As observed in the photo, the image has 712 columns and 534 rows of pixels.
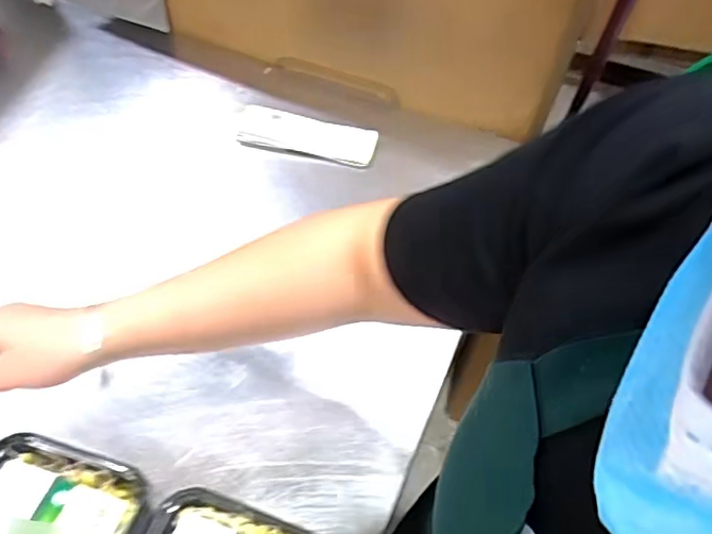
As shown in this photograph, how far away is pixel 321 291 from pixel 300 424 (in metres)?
0.16

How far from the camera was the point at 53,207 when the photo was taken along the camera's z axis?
0.65 metres

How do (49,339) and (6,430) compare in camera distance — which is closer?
(49,339)

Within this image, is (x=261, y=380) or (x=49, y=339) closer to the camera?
(x=49, y=339)

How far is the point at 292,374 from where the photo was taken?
518mm

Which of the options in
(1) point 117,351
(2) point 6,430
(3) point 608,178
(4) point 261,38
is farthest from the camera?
(4) point 261,38

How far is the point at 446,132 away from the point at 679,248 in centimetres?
54.3

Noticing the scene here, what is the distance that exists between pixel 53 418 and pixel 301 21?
21.61 inches

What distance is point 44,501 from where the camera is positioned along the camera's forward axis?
1.242 ft

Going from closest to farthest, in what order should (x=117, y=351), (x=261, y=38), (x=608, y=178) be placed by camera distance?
(x=608, y=178) → (x=117, y=351) → (x=261, y=38)

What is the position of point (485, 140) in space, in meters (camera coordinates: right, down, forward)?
(0.152, -0.147, 0.714)

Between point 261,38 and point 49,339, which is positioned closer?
point 49,339

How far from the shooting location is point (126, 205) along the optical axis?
68.7cm

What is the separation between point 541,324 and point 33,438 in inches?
13.97

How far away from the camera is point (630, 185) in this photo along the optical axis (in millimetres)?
223

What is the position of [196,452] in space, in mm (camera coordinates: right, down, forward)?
(-129, 150, 473)

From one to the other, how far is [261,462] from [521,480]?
280 mm

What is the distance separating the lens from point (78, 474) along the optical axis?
0.40m

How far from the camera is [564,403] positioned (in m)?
0.23

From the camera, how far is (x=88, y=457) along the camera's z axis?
41.0cm

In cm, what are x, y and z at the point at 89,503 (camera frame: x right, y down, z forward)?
(-17.6, 15.7, 38.5)

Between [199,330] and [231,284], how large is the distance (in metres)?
0.04

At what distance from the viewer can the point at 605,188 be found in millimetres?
233
